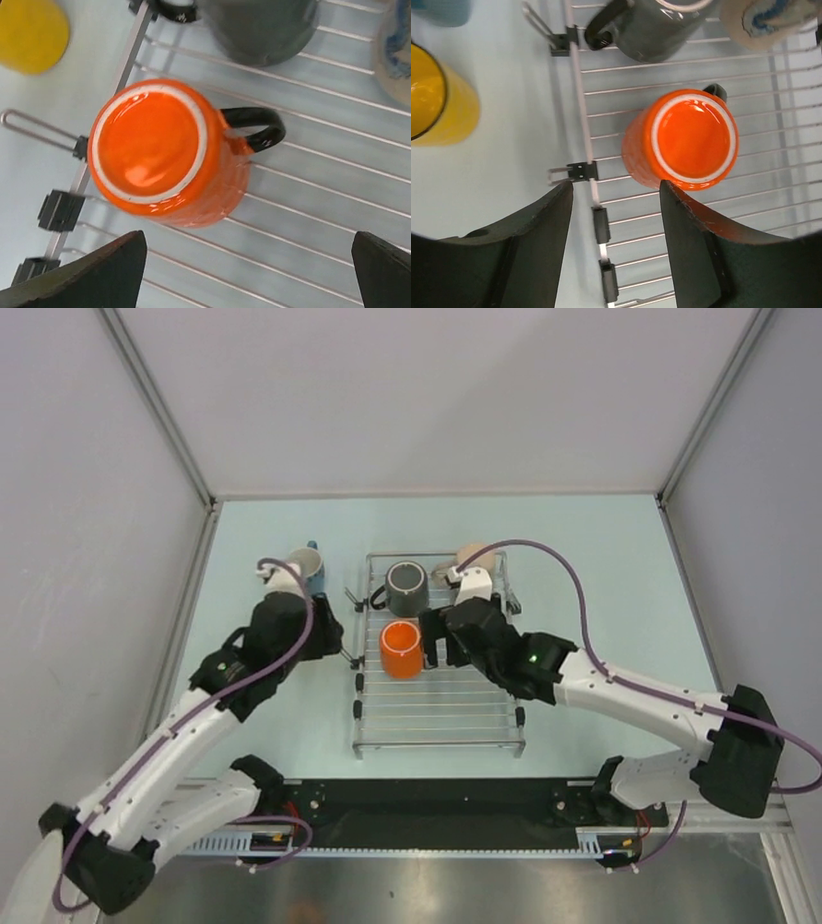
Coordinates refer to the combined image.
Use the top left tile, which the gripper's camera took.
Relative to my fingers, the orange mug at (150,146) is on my left.
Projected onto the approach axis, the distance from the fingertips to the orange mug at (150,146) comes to 7.3 cm.
